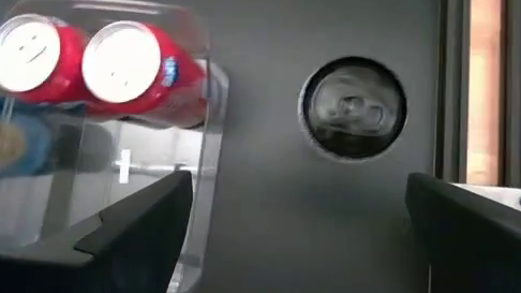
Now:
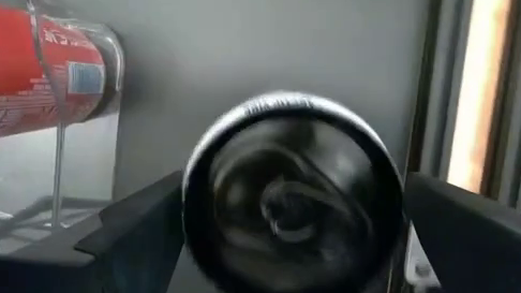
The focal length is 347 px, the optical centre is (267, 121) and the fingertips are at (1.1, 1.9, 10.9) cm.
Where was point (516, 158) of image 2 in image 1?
[520, 147]
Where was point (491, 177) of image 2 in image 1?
[504, 164]
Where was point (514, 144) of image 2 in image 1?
[518, 136]
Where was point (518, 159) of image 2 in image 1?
out of view
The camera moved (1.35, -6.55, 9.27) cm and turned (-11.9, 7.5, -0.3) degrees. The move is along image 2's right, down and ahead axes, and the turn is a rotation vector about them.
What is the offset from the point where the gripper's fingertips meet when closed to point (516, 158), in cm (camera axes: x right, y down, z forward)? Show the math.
In image 1: (520, 147)
Lens distortion: small
Without the rotation = (520, 147) rotated by (11.9, -7.5, 0.3) degrees = (457, 76)
Disparity in y = 76 - 158 = -82 px
Pixels from centre = 76 - 121 = -45 px
Depth = (focal length * move down - pixels from centre * move ahead) / disparity = (347 * (-6.55) - (-45) * 9.27) / (-82) = (-2272.85 - (-417.15)) / (-82) = -1855.7 / (-82) = 22.6 cm
Right of the camera ≈ 16.4 cm
Down from the camera ≈ 2.5 cm
From the fingertips = (right, down, depth) - fingertips = (16.4, 2.5, 22.6) - (1.1, 1.9, 10.9) = (15.3, 0.6, 11.7) cm
Between the fingers? no
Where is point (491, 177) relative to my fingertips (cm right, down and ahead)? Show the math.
In image 1: (504, 164)
Lens distortion: small
Without the rotation = (504, 164) rotated by (11.9, -7.5, 0.3) degrees = (442, 92)
Disparity in y = 92 - 177 = -85 px
Pixels from centre = 92 - 121 = -29 px
Depth = (focal length * move down - pixels from centre * move ahead) / disparity = (347 * (-6.55) - (-29) * 9.27) / (-85) = (-2272.85 - (-268.83)) / (-85) = -2004.02 / (-85) = 23.6 cm
Right of the camera ≈ 15.5 cm
Down from the camera ≈ 3.9 cm
From the fingertips = (right, down, depth) - fingertips = (15.5, 3.9, 23.6) - (1.1, 1.9, 10.9) = (14.4, 2.0, 12.7) cm
Between the fingers? no
